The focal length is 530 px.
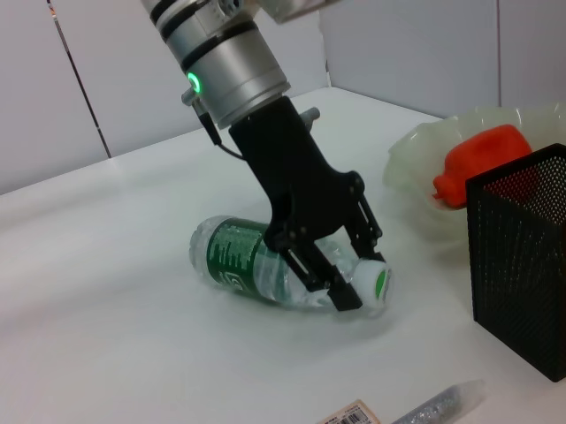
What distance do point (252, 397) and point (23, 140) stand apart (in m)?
0.62

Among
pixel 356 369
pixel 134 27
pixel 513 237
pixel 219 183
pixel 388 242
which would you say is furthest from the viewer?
pixel 134 27

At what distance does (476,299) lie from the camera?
0.36 metres

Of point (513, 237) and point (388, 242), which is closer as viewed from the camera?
point (513, 237)

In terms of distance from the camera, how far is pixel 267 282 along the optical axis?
0.40 m

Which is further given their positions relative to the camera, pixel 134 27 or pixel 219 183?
pixel 134 27

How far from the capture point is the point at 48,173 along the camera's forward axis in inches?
32.83

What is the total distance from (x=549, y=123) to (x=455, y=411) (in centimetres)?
34.2

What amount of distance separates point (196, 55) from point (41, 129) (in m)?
0.58

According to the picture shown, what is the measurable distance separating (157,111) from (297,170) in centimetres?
59.7

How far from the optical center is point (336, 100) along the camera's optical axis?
0.89 m

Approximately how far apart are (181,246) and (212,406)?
22.9 cm

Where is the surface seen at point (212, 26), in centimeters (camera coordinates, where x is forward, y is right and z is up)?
(31.5, -4.5, 10.9)

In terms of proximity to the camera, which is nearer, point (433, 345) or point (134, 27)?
point (433, 345)

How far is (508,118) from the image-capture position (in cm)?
54.9

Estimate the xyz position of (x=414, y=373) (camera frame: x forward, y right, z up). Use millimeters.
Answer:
(344, 80, -102)

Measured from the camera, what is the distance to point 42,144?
0.81m

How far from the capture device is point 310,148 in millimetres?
332

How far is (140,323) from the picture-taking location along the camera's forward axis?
449mm

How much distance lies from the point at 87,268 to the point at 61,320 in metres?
0.08

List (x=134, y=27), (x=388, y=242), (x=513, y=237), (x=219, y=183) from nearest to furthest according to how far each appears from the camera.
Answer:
(x=513, y=237)
(x=388, y=242)
(x=219, y=183)
(x=134, y=27)

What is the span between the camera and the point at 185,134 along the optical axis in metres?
0.89

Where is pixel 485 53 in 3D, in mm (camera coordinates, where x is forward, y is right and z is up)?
(609, 222, 180)
